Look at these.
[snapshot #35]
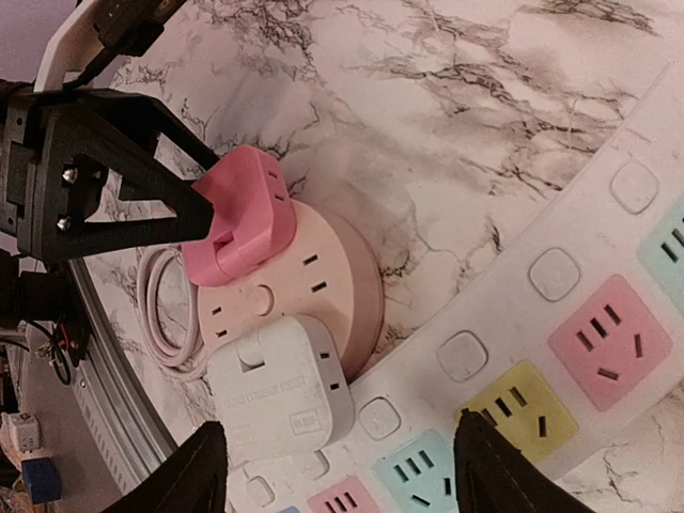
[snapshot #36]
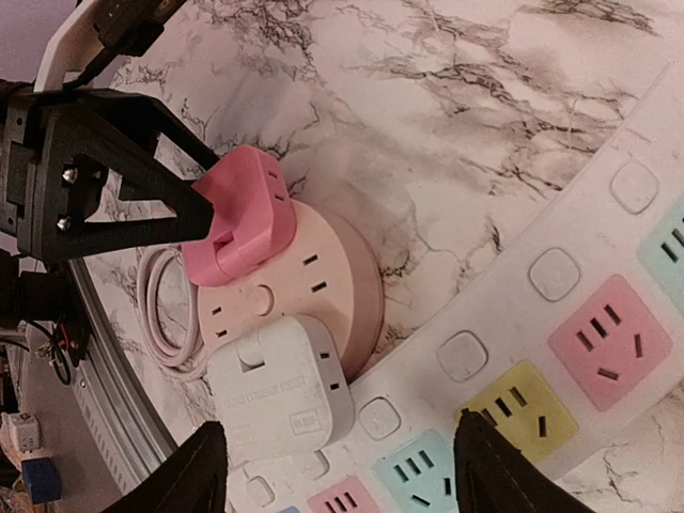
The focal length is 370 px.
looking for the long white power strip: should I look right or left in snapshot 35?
right
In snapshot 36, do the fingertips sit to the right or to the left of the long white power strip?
left
